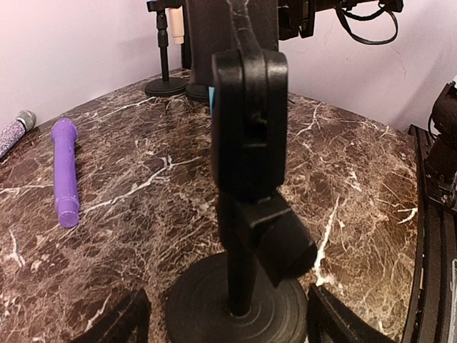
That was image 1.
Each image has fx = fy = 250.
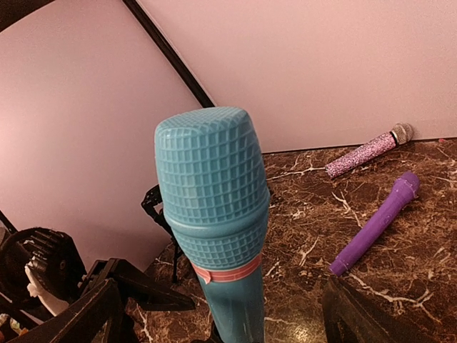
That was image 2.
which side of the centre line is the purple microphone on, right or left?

Right.

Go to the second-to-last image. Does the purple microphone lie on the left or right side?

Left.

